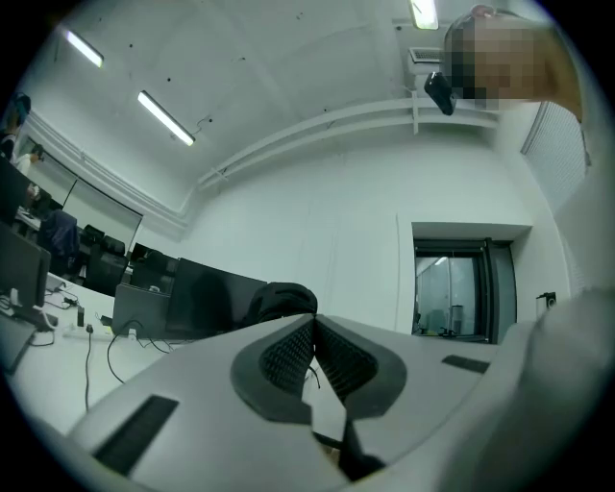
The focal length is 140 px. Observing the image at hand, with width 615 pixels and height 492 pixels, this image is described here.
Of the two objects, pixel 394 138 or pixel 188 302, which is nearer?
pixel 188 302

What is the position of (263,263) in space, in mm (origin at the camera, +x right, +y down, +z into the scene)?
(-461, 187, 1411)

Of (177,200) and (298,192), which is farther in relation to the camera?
(177,200)

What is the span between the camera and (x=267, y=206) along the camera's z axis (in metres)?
1.75

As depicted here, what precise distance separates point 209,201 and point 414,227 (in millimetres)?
3612

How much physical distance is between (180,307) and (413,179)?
1863 millimetres

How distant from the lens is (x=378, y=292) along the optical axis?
0.89 meters

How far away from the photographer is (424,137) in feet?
3.81

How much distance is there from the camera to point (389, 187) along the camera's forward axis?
3.726ft

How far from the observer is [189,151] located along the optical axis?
2147 millimetres

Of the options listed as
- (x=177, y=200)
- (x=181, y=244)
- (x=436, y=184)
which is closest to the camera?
(x=436, y=184)

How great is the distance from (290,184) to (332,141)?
87.5 centimetres

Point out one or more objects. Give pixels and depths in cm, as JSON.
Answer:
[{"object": "backpack", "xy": [281, 301], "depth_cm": 54.5}]

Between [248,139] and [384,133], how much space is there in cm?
212.9

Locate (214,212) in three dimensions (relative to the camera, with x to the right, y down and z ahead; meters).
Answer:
(-1.777, -0.606, 2.404)

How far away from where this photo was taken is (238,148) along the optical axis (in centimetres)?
222.7

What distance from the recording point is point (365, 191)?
1.23 metres

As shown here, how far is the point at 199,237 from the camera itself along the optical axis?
91.97 inches
